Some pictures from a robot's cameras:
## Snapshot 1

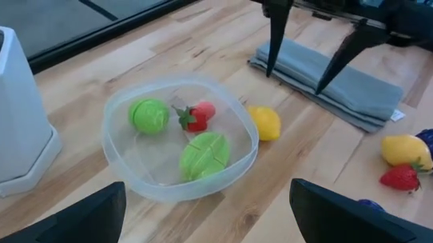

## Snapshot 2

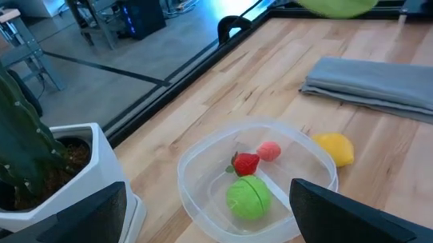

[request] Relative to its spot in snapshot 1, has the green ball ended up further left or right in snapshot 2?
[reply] right
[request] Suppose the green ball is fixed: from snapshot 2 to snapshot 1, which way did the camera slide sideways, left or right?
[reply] right
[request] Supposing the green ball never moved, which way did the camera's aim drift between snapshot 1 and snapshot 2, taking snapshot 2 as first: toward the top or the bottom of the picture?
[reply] the bottom
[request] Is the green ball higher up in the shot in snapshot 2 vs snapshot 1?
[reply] no
